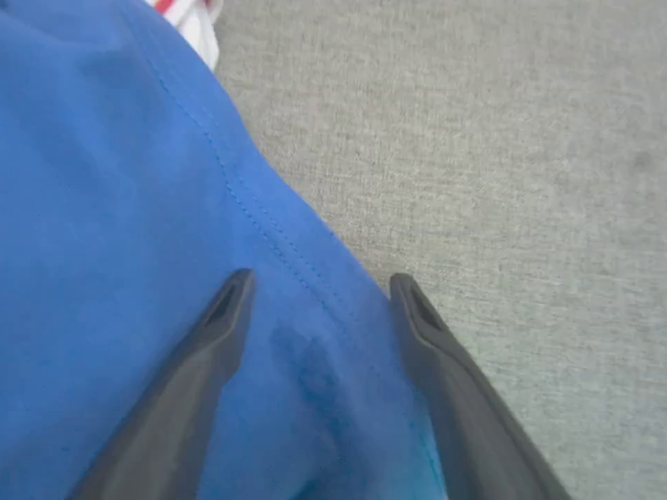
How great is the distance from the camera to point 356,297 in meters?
0.105

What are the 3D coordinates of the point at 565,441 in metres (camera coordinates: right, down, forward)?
(0.069, 0.057, 0.104)

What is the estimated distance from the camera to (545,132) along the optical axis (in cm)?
12.4

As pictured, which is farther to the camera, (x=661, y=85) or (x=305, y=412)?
(x=661, y=85)

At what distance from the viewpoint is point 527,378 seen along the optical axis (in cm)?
10.6

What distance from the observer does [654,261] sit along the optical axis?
0.119m

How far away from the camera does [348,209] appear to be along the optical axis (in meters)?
0.109

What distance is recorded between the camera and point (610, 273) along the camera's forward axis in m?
0.116

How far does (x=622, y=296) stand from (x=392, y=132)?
92 millimetres

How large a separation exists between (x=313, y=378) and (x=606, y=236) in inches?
4.23

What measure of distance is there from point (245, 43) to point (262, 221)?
0.218 ft

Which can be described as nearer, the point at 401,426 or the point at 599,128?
the point at 401,426

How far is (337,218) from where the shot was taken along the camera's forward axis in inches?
4.28

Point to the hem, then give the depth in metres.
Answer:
(281,256), 0.106 metres

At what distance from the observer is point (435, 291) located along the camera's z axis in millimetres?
107

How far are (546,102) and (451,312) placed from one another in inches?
3.35

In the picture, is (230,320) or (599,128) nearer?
(230,320)

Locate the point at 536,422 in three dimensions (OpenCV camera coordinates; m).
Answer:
(0.060, 0.051, 0.104)
